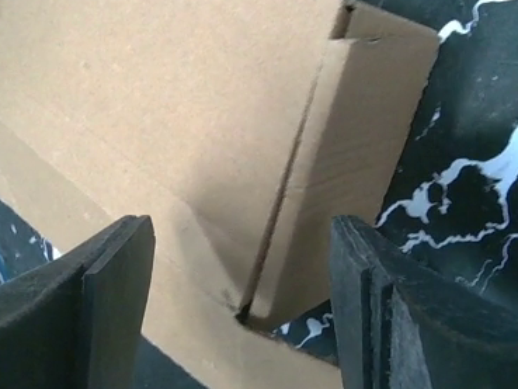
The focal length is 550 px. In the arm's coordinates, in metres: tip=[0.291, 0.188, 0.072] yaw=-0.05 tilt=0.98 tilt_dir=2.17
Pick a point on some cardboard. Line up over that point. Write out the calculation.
Cardboard: pixel (183, 84)
Spot straight below the gripper: (241, 224)
Offset right in the picture ≈ -0.025 m
Offset up in the picture ≈ 0.037 m
Picture right, in the arm's axes = (cos(yaw), sin(yaw)) = (cos(-0.05), sin(-0.05)) = (0.999, -0.050)
Picture up, in the arm's axes = (-sin(yaw), cos(yaw)) = (0.050, 0.999)
Move = offset right · picture right + offset up · picture up = -0.025 · (0.999, -0.050) + 0.037 · (0.050, 0.999) = (-0.023, 0.038) m
Goal = tip + move = (0.291, 0.188) + (-0.023, 0.038) = (0.268, 0.226) m
Distance to move = √((-0.023)² + 0.038²) = 0.044 m
Lined up before the move (within 0.02 m)? 0.044 ≥ 0.02, so no
